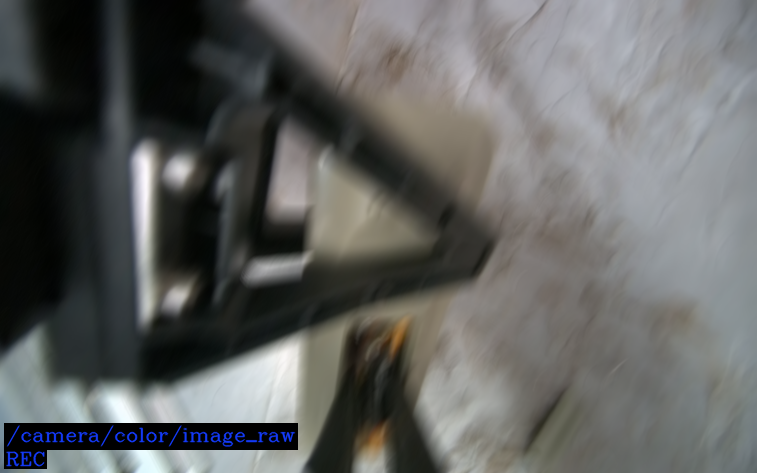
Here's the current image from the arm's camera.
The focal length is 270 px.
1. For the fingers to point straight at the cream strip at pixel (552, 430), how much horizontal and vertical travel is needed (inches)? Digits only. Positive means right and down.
[5.6, 5.3]
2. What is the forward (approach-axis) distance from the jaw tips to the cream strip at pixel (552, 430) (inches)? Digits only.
2.2
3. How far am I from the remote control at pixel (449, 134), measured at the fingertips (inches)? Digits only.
3.2
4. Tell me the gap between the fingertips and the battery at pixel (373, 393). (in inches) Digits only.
0.4
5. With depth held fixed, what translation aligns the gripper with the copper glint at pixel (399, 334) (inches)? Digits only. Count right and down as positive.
[0.4, -0.9]
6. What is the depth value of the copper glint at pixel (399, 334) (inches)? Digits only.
3.4
